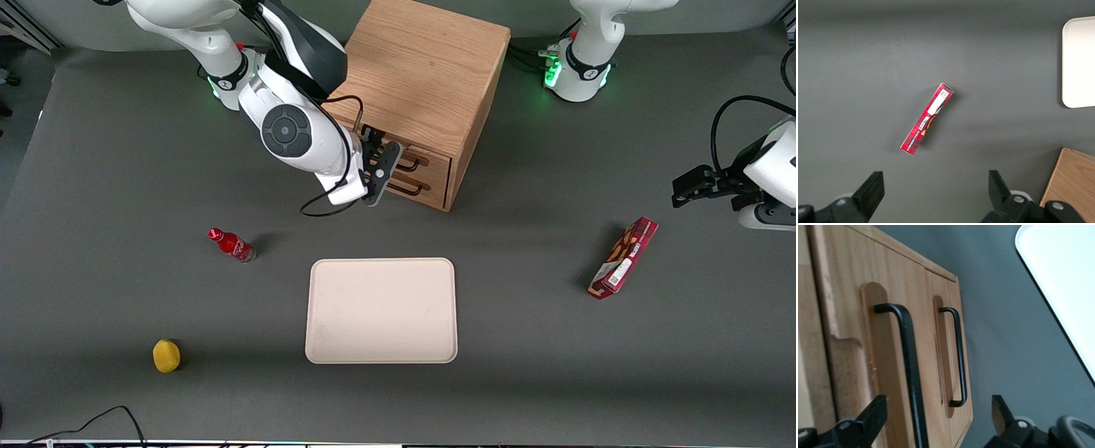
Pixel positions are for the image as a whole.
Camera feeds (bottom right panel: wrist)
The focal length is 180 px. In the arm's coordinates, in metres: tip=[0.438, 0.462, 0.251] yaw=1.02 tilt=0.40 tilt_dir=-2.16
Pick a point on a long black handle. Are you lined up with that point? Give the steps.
Long black handle: at (910, 373)
Going straight down, the gripper lands at: (991, 347)
Gap right in the picture ≈ -0.013 m
Gap up in the picture ≈ 0.027 m (measured in the arm's xy plane; from this camera angle, the point appears below the landing spot)
Picture right, in the arm's axes = (cos(yaw), sin(yaw)) = (cos(1.02), sin(1.02)) = (0.523, 0.852)
Picture up, in the arm's axes = (-sin(yaw), cos(yaw)) = (-0.852, 0.523)
Move = gap right * picture right + gap up * picture up = -0.013 * (0.523, 0.852) + 0.027 * (-0.852, 0.523) = (-0.030, 0.003) m
Goal = tip + move = (0.438, 0.462) + (-0.030, 0.003) = (0.408, 0.465) m
Length of the move = sqrt((-0.030)^2 + 0.003^2) = 0.030 m
Lined up (within 0.02 m)? 0.030 >= 0.02, so no
